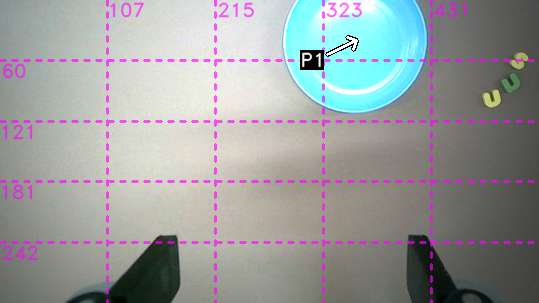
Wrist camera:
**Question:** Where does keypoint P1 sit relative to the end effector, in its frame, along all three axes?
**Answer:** You'd move 6.3 centimetres right, 10.7 centimetres up and 40.1 centimetres forward.

